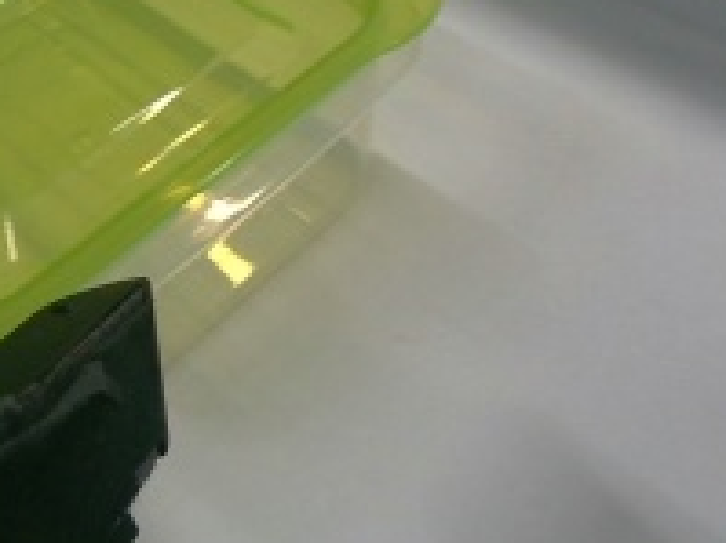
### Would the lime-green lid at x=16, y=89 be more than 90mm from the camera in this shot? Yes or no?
Yes.

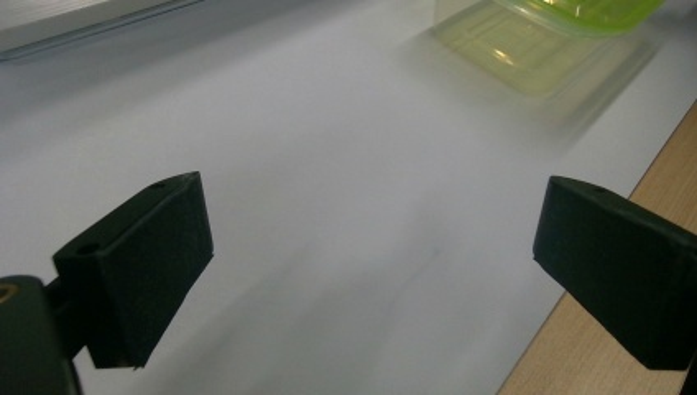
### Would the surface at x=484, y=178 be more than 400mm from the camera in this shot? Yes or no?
No.

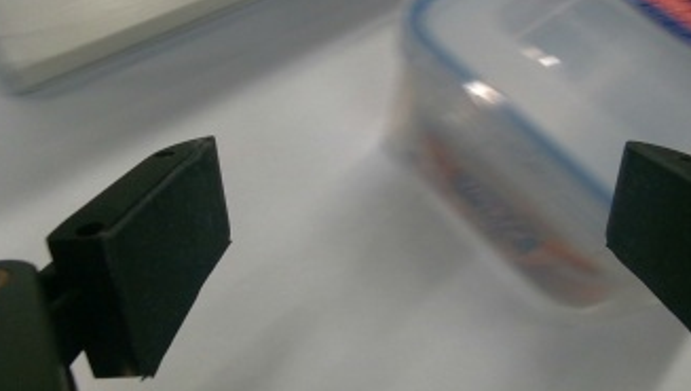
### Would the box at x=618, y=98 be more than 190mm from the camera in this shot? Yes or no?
No.

